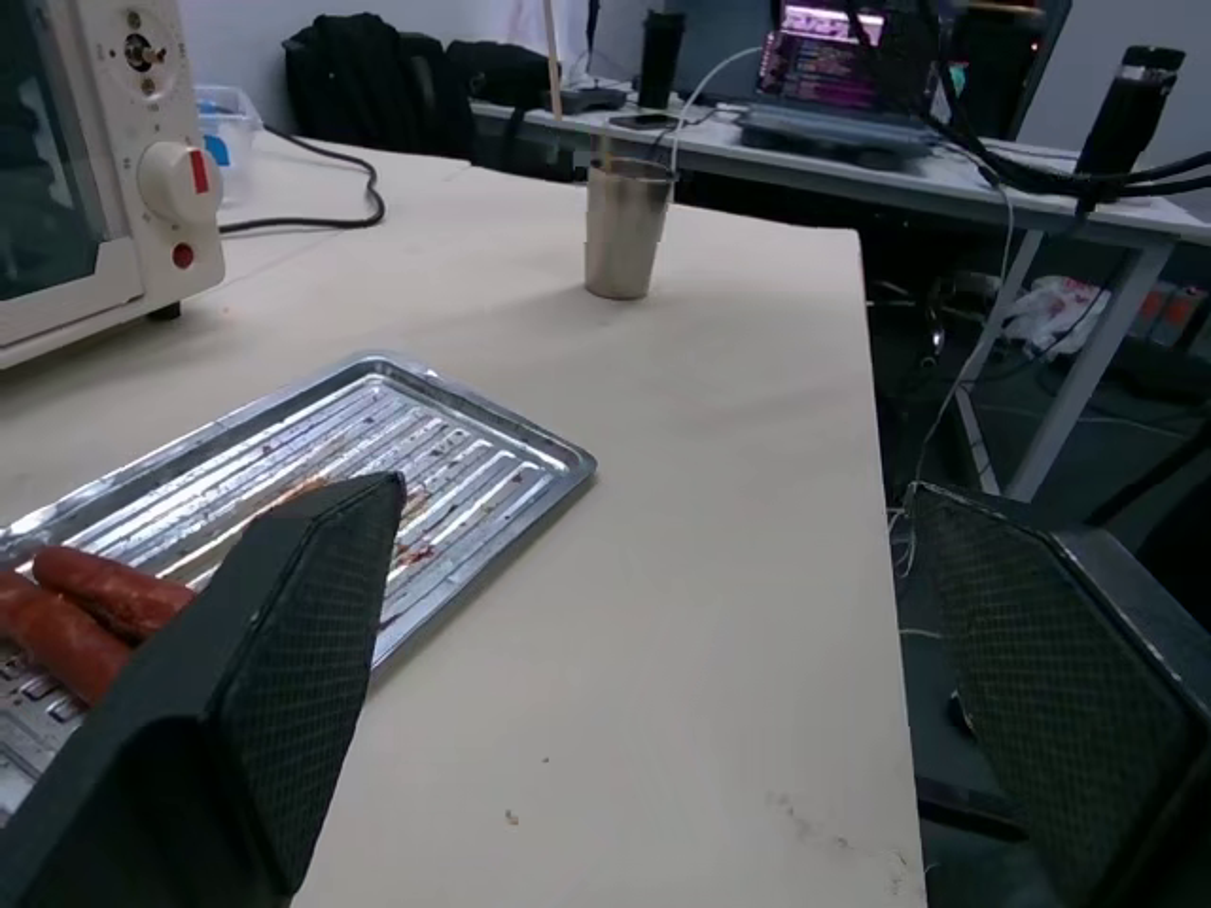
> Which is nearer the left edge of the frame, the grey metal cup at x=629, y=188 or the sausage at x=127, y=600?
the sausage
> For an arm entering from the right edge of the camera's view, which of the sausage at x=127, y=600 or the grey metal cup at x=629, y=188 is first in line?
the grey metal cup
